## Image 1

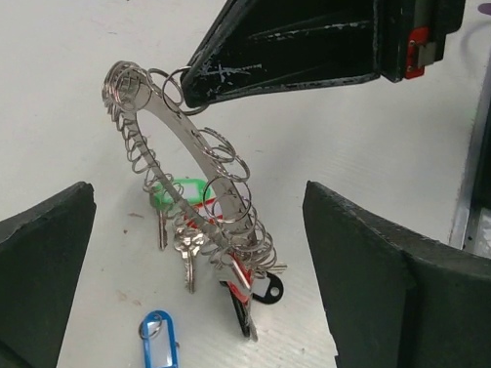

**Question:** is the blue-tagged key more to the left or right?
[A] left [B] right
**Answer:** A

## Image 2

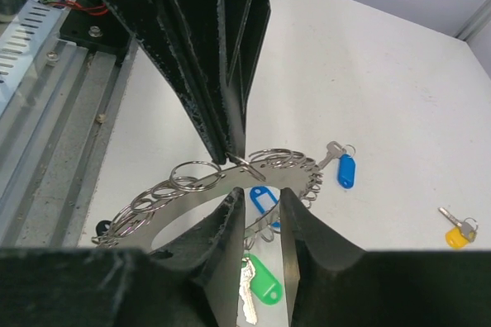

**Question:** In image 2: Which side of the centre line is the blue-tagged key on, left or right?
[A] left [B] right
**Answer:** B

